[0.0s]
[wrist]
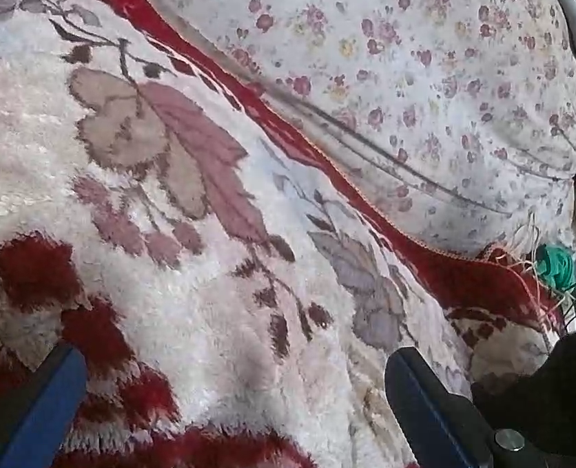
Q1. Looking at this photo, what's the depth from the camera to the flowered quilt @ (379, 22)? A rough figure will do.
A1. 54 centimetres.

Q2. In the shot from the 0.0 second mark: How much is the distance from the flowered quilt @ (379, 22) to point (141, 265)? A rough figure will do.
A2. 52 centimetres.

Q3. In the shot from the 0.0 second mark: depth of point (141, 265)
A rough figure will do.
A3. 16 centimetres.

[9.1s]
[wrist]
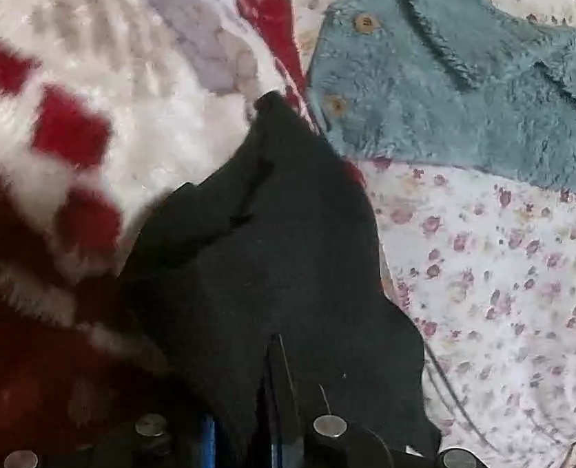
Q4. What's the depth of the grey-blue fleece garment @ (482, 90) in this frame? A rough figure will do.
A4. 53 centimetres.

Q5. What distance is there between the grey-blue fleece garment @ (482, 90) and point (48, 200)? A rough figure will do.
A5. 58 centimetres.

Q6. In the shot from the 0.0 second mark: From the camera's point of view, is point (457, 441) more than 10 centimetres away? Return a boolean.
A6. False

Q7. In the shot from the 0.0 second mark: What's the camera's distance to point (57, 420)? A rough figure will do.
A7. 8 centimetres.

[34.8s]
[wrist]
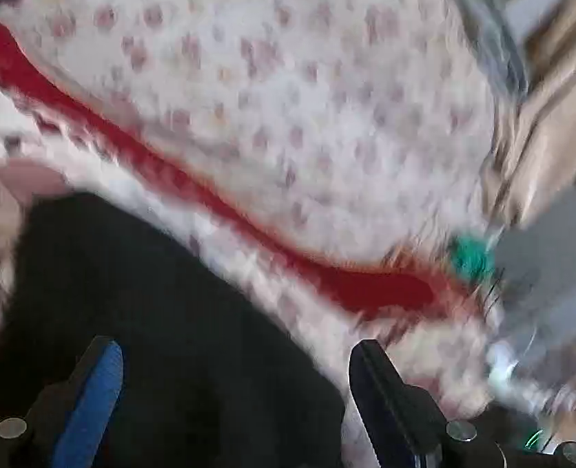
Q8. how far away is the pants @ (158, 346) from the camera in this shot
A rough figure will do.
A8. 20 centimetres.

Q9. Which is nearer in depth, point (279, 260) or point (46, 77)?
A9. Point (46, 77).

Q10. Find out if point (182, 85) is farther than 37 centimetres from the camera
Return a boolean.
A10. True

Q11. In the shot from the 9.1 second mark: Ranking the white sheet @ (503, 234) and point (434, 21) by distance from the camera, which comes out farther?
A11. The white sheet @ (503, 234).

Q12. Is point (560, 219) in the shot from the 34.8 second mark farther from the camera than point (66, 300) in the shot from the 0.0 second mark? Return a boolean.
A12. True

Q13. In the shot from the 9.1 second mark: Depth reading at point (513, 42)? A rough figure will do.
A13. 49 centimetres.

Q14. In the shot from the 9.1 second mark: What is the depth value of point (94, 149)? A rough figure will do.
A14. 13 centimetres.

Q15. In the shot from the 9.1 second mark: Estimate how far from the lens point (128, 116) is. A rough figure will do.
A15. 15 centimetres.

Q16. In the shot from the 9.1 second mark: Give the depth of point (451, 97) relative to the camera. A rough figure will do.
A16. 51 centimetres.

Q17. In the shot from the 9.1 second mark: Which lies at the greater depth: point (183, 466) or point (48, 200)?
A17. Point (48, 200).

